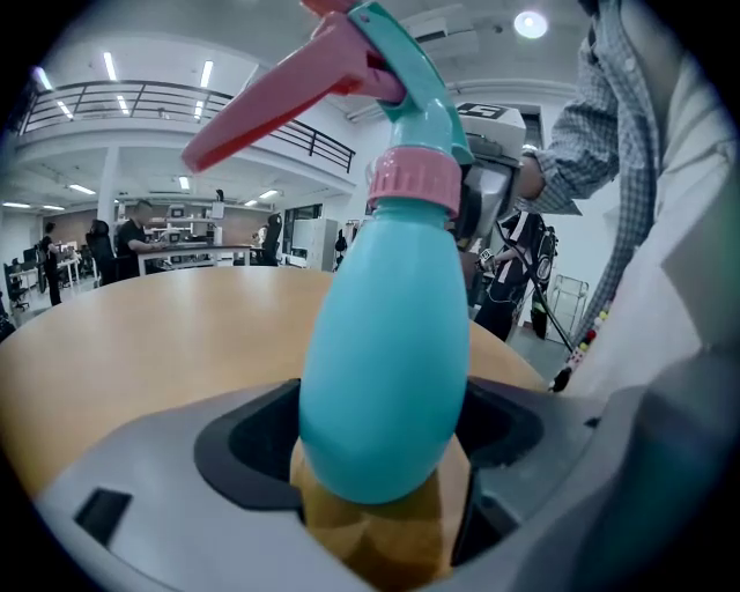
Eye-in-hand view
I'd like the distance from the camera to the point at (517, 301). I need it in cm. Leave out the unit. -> 99.6
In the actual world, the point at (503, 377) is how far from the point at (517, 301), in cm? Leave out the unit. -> 116.1
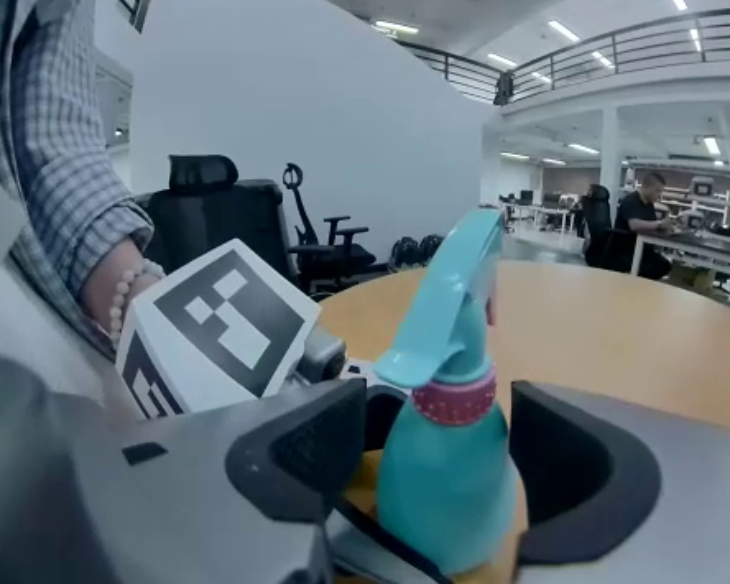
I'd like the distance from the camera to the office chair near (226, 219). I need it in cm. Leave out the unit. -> 134.3
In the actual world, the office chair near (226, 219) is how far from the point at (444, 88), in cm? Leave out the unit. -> 290.1
